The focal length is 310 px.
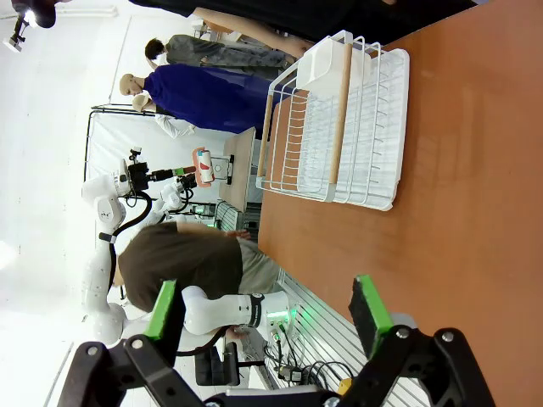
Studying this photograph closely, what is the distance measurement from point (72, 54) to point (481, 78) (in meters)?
3.654

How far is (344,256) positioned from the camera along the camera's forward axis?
27.68 inches

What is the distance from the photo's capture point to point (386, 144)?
0.577 meters

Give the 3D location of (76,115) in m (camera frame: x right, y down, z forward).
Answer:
(-2.055, -0.987, 2.673)

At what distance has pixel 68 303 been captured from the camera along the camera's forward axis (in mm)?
2823

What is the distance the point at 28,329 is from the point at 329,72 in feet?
11.575

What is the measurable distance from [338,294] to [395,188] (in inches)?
11.95

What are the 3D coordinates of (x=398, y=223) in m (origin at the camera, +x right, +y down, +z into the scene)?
(0.233, 0.026, 0.536)

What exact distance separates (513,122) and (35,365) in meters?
3.250

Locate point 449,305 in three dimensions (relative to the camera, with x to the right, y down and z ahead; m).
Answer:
(0.269, 0.146, 0.398)

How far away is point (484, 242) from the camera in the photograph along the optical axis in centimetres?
35.2

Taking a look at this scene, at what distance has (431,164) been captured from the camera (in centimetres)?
46.1

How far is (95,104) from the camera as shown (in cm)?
272.7

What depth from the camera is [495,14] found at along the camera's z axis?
0.302m

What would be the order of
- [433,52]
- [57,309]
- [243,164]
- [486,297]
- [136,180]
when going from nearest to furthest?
[486,297] → [433,52] → [136,180] → [243,164] → [57,309]

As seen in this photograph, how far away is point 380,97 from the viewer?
1.966 feet

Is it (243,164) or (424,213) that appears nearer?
(424,213)

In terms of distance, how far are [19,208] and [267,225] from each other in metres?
3.016

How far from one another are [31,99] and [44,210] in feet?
4.087

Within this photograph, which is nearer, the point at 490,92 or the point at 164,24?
the point at 490,92

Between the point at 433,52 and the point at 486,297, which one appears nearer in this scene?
the point at 486,297

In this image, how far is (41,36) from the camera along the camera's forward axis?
7.843 ft

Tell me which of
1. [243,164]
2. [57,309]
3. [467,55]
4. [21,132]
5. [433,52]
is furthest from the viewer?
[57,309]
